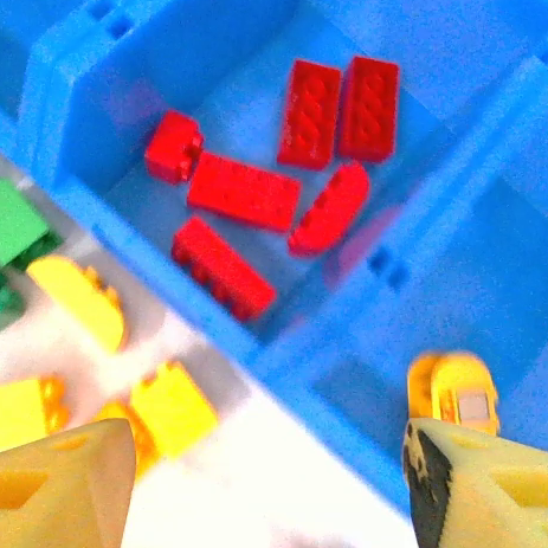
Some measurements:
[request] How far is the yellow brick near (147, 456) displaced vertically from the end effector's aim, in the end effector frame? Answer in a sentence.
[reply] You need 0.131m down.
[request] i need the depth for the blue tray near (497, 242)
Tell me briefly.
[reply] Approximately 0.321m.
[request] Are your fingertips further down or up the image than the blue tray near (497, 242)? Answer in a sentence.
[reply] The fingertips are further down in the image.
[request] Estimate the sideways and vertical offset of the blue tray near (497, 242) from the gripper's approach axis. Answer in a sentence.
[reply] Aligning the claw with the blue tray near (497, 242) in gripper coordinates takes 0.161m right and 0.053m down.
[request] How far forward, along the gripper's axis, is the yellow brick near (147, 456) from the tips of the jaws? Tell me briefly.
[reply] 0.113m forward.
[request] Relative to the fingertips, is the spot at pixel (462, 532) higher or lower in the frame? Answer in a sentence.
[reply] The spot at pixel (462, 532) is lower in the frame.
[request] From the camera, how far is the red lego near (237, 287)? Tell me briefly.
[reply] Roughly 0.254m.
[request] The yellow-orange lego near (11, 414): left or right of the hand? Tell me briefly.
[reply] My answer: left.
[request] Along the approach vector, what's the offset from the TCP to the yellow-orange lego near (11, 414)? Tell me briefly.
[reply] Roughly 0.105m.
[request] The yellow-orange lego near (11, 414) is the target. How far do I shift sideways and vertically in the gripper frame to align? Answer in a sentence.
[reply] It's 0.127m left and 0.094m down in the gripper's frame.
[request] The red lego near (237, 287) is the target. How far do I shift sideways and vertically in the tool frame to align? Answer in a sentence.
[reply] The sideways and vertical offset from the gripper's axis to the red lego near (237, 287) is 0.016m left and 0.049m down.
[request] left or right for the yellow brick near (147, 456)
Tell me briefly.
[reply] Left, as far as I can tell.
